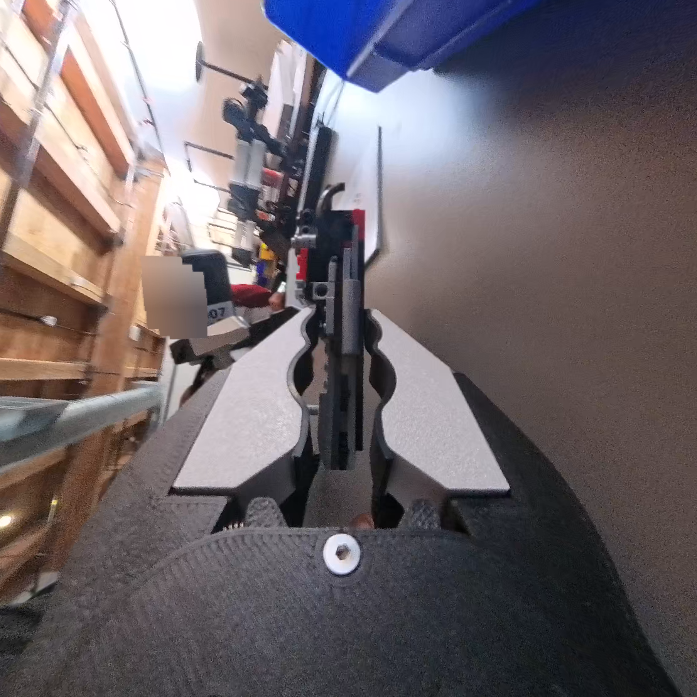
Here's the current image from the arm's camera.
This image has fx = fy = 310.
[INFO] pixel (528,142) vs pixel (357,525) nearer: Pixel (528,142)
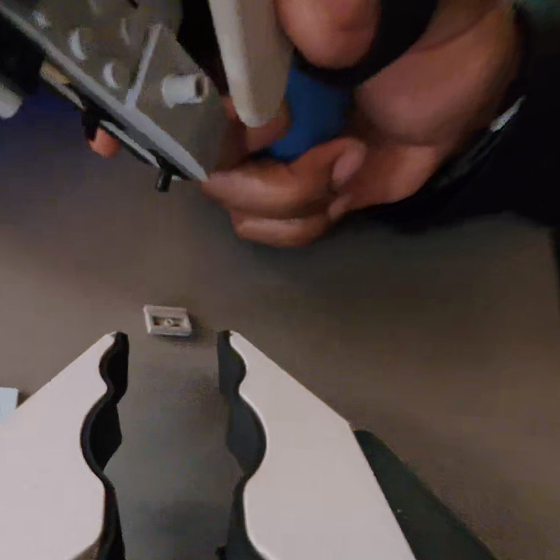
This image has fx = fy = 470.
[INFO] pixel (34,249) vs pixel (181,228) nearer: Pixel (34,249)
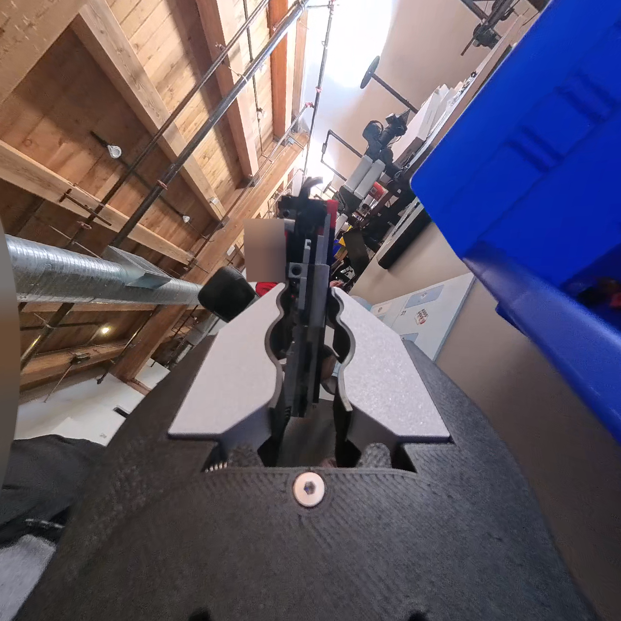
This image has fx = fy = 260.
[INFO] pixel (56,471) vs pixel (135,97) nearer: Pixel (56,471)
